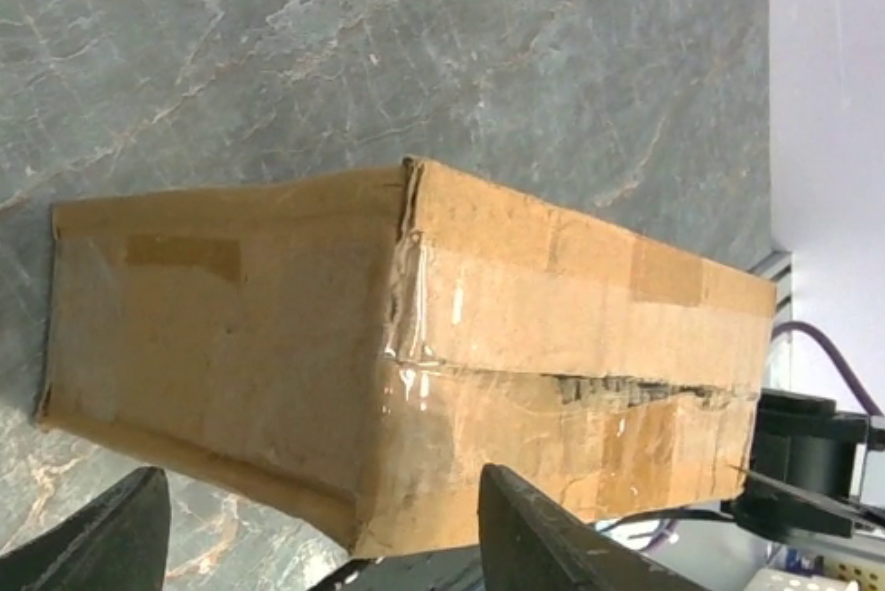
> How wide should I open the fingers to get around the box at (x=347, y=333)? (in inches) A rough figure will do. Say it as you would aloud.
Three inches
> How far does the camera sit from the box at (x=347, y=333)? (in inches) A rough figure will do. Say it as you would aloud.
Six inches
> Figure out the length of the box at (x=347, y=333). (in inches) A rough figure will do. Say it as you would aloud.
Nine inches
